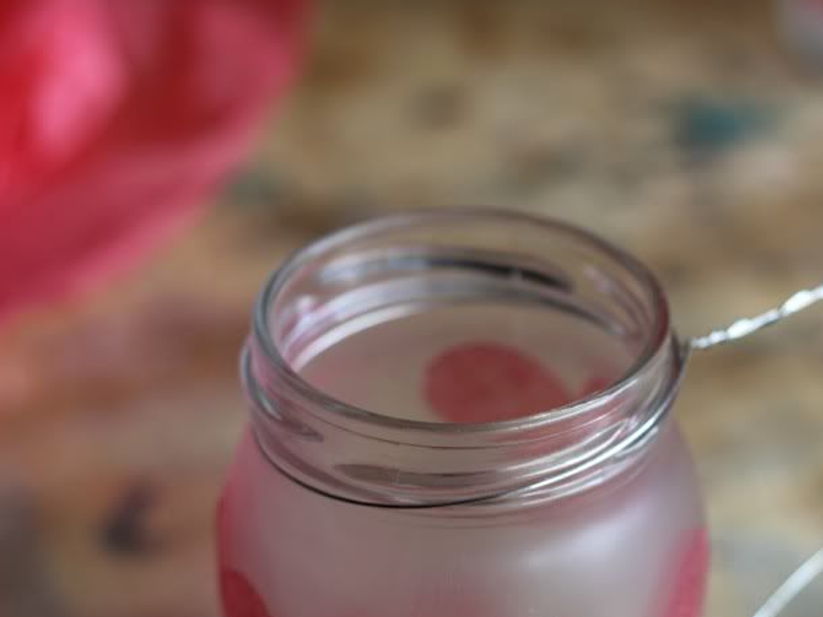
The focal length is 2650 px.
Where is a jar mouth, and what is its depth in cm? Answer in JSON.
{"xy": [475, 282], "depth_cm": 40.5}
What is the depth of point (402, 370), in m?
0.399
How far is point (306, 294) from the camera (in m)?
0.391
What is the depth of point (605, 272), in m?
0.393
